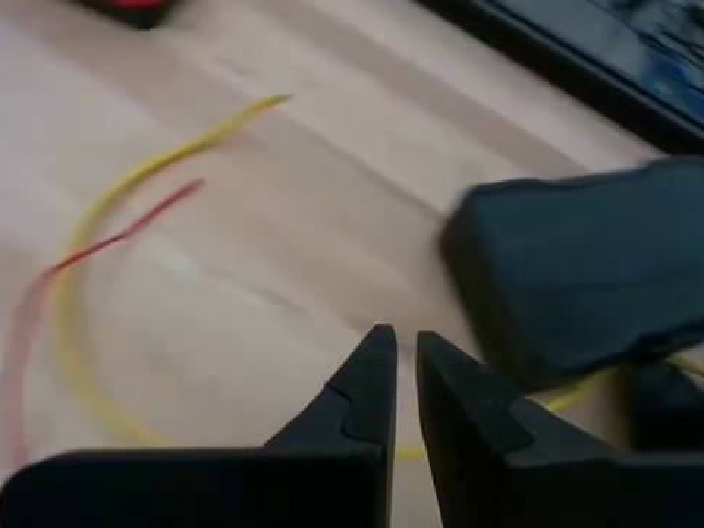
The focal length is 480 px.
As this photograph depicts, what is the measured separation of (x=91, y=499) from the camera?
36mm

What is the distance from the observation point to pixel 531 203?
210mm

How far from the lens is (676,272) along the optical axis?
0.669 ft

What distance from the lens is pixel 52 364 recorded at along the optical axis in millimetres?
180

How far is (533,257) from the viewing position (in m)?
0.196

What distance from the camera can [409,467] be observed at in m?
0.187

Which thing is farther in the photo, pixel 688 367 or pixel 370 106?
pixel 370 106

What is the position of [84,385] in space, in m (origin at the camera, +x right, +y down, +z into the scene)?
(-0.101, 0.046, 0.179)

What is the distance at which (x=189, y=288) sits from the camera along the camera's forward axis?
20.3 centimetres

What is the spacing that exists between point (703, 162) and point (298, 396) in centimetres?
24.0

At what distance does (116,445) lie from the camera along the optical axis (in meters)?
0.172

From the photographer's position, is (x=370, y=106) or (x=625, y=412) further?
(x=370, y=106)

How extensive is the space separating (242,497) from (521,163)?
0.884 ft

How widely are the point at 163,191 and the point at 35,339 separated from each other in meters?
0.081

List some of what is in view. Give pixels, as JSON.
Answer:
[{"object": "yellow cord", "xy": [68, 317]}]

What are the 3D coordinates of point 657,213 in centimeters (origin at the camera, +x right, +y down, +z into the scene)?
(14.5, -2.4, 21.9)

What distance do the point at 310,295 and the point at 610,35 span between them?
1893 millimetres
